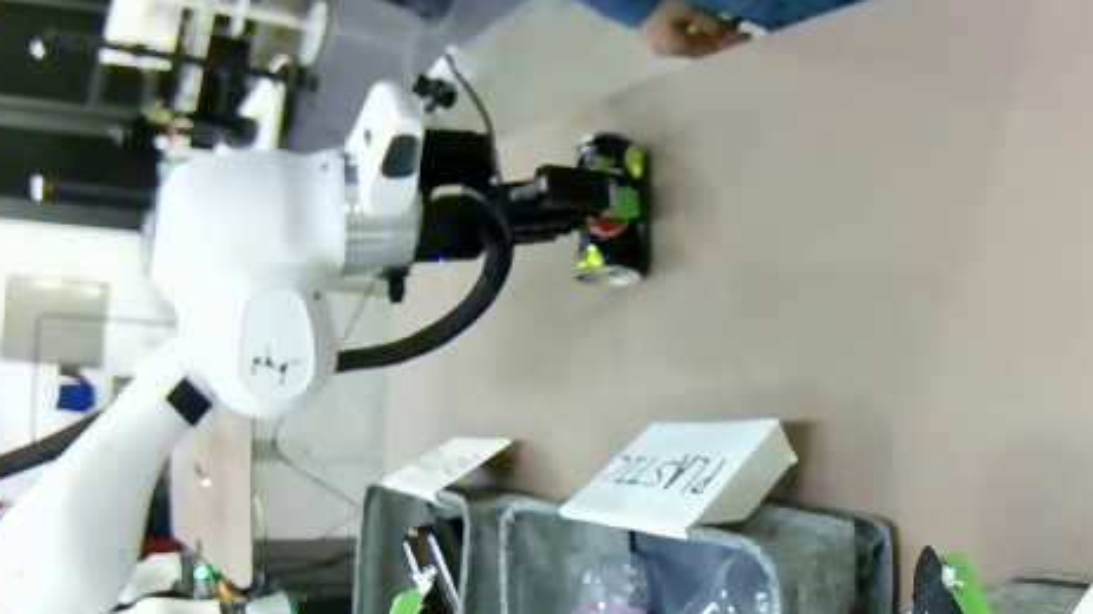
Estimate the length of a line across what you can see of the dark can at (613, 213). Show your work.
Real size ≈ 11.7 cm
Edges: (613, 135), (613, 284)
Size in the image = 284 − 135 = 149 px
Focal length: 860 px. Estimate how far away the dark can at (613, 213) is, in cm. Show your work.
Depth = focal length × real size / size in the image = 860 × 11.7 / 149 = 67.5 cm
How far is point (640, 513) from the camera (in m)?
0.506
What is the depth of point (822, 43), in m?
0.532
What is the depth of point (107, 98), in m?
4.707
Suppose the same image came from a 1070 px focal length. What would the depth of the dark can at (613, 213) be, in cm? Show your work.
Depth = focal length × real size / size in the image = 1070 × 11.7 / 149 = 84.0 cm
